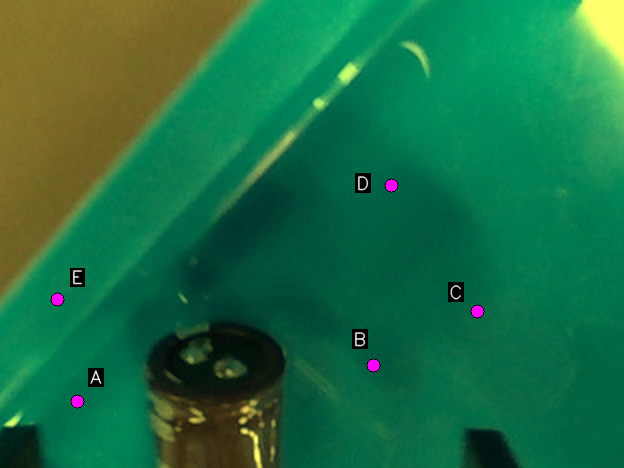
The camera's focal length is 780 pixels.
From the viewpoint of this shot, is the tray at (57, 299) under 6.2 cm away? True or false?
False.

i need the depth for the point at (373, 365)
Approx. 18 cm.

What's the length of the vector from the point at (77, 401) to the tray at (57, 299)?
Approx. 6 cm.

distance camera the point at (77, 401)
Approx. 19 cm.

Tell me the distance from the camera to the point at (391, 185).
Approx. 16 cm.

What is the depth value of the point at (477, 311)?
Approx. 17 cm.

